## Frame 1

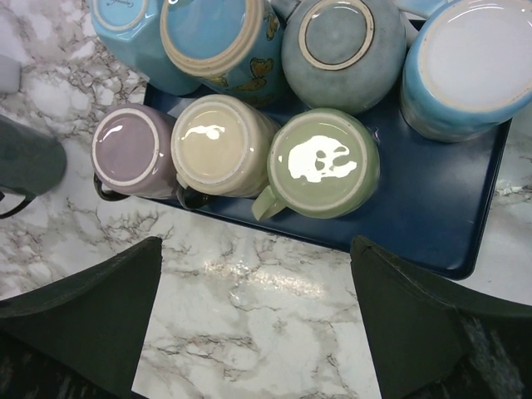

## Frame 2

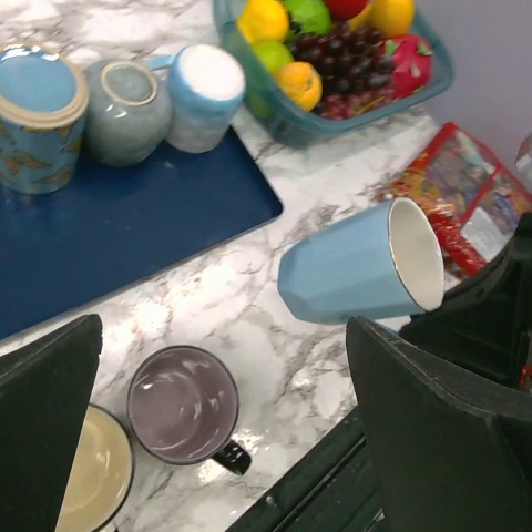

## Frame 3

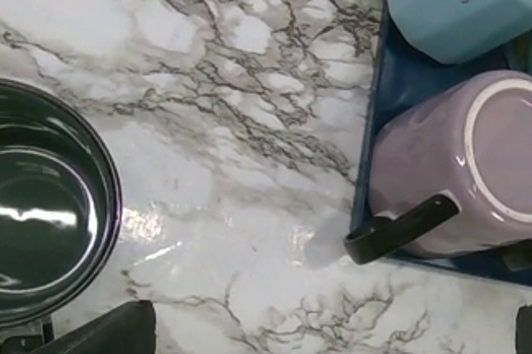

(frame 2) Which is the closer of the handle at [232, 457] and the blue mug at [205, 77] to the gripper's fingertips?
the handle
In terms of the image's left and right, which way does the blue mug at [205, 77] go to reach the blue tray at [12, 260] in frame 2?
left
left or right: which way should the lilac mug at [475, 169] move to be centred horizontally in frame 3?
left
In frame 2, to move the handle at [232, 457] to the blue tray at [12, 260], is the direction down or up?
up
